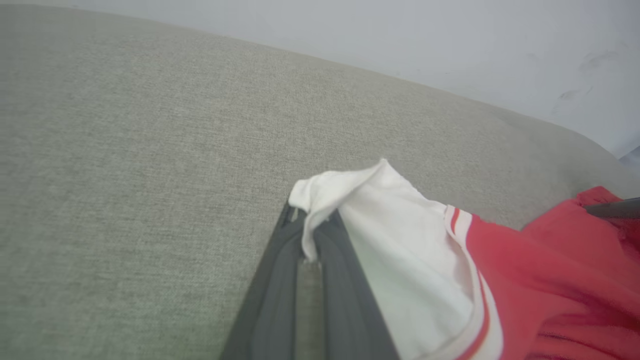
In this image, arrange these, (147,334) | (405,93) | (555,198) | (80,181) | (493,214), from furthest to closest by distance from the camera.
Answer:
(405,93)
(555,198)
(493,214)
(80,181)
(147,334)

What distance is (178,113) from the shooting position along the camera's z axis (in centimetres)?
18.5

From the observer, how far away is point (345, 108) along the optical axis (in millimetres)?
252

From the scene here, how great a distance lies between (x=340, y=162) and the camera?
0.640 feet

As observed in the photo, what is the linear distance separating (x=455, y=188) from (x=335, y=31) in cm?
40.0

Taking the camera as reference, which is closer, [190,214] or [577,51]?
[190,214]

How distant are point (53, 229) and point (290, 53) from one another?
0.29m

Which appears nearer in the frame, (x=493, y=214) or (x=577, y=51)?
(x=493, y=214)

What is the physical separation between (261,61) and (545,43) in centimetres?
62.5

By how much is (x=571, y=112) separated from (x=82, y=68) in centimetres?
101.1

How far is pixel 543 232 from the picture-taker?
0.662 ft

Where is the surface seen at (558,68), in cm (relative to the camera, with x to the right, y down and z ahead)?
(57.1, -24.5, 55.3)

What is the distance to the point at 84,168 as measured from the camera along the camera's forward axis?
13.7cm

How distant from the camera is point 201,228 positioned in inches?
5.25

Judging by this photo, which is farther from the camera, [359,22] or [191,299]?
[359,22]

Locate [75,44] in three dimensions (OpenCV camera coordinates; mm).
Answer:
(-229, -119, 218)

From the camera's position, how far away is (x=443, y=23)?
1.561ft

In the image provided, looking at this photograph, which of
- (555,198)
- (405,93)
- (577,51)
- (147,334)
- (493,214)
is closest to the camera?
(147,334)

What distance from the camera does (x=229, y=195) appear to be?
0.15 metres

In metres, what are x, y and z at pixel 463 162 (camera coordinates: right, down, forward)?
(0.144, -0.008, 0.241)

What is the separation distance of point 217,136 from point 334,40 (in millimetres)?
403

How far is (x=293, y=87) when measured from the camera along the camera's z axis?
25.6cm

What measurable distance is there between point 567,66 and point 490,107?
399 millimetres
